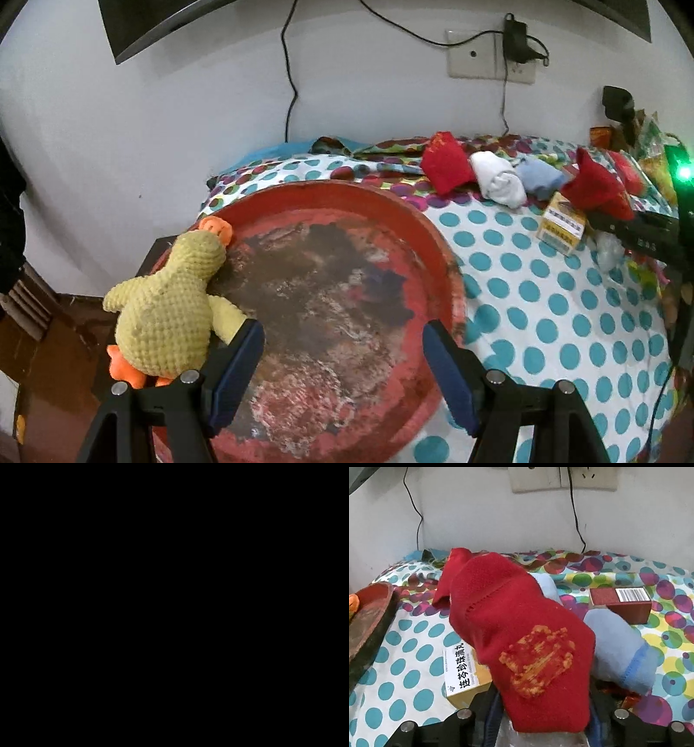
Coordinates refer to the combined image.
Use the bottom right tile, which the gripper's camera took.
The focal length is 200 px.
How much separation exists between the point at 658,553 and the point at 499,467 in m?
0.300

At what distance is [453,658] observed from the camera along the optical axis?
0.150 m

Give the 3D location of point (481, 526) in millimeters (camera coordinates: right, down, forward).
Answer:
(-81, -161, 366)

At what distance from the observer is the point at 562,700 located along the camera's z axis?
0.077m

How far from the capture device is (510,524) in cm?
34.0

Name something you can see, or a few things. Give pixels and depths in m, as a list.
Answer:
- light blue sock (622,651): 0.115 m
- yellow-white medicine box (466,674): 0.135 m
- dark red box (622,602): 0.166 m

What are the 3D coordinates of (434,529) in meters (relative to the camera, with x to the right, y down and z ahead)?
(-0.209, -0.188, 0.415)

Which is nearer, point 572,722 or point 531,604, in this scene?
point 572,722

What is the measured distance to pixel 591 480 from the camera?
0.766ft

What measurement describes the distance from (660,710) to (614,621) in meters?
0.080

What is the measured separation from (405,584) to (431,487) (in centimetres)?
21.8

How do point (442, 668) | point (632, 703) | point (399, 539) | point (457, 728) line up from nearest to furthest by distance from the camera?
point (457, 728), point (632, 703), point (442, 668), point (399, 539)

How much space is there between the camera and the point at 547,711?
77mm

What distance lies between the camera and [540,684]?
0.081 m

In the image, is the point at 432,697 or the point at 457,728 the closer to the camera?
the point at 457,728

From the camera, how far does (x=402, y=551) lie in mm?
512

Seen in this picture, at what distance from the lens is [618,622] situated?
0.131m

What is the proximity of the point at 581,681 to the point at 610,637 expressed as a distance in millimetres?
57
